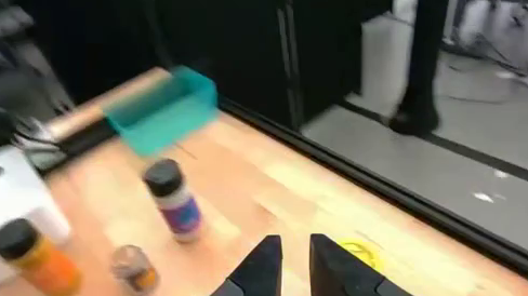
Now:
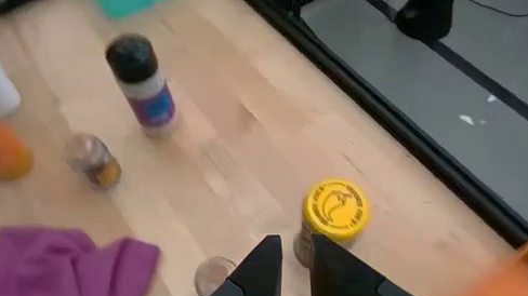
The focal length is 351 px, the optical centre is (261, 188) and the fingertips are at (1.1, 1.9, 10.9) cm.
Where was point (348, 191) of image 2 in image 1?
[360, 249]
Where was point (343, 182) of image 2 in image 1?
[355, 242]
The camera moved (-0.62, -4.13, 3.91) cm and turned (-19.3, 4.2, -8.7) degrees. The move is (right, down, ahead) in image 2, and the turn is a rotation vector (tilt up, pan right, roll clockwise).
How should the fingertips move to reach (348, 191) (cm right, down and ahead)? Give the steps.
In image 1: (360, 249)
Lens distortion: small
Corrected for the turn = (360, 249) rotated by (19.3, -4.2, 8.7) degrees = (331, 142)
Parallax in y = 142 − 191 = -49 px
Pixels from centre = 142 − 188 = -46 px
Depth = (focal length × move down − pixels from centre × move ahead) ÷ parallax = (351 × (-4.13) − (-46) × 3.91) ÷ (-49) = (-1449.63 − (-179.86)) ÷ (-49) = -1269.77 ÷ (-49) = 25.9 cm
Right of the camera = (x − centre x) × depth ÷ focal length = (348 − 261) × 25.9 ÷ 351 = 6.4 cm
Down from the camera = (y − centre y) × depth ÷ focal length = (191 − 188) × 25.9 ÷ 351 = 0.2 cm
From the fingertips = (right, down, depth) − fingertips = (6.4, 0.2, 25.9) − (1.1, 1.9, 10.9) = (5.3, -1.7, 15.0) cm
Between the fingers? no
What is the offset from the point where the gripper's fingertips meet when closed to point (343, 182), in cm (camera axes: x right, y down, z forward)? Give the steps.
In image 1: (355, 242)
Lens distortion: small
Corrected for the turn = (355, 242) rotated by (19.3, -4.2, 8.7) degrees = (328, 135)
Parallax in y = 135 − 182 = -47 px
Pixels from centre = 135 − 188 = -53 px
Depth = (focal length × move down − pixels from centre × move ahead) ÷ parallax = (351 × (-4.13) − (-53) × 3.91) ÷ (-47) = (-1449.63 − (-207.23)) ÷ (-47) = -1242.4 ÷ (-47) = 26.4 cm
Right of the camera = (x − centre x) × depth ÷ focal length = (343 − 261) × 26.4 ÷ 351 = 6.2 cm
Down from the camera = (y − centre y) × depth ÷ focal length = (182 − 188) × 26.4 ÷ 351 = -0.5 cm
From the fingertips = (right, down, depth) − fingertips = (6.2, -0.5, 26.4) − (1.1, 1.9, 10.9) = (5.1, -2.4, 15.5) cm
Between the fingers? no
